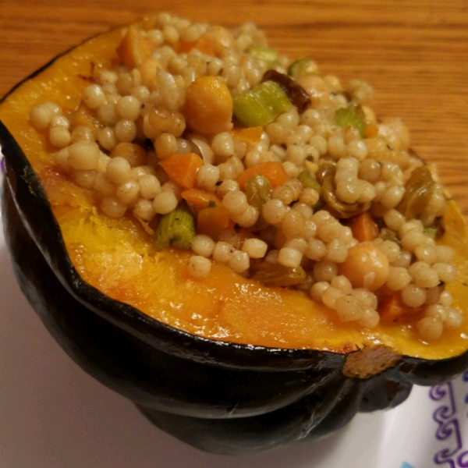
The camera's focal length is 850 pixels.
Along the camera's viewing axis, the celery piece at (260, 104) is 7 in out.
The actual distance between the spot at (139, 327) and the celery piece at (260, 104) is close to 2 in.
The distance between the lens and the couscous stuffing is 7 in.
The spot at (98, 111) has a depth from the camera of 7 in.
Straight-line distance, the spot at (98, 111) to the chickpea at (208, 106): 1 in.
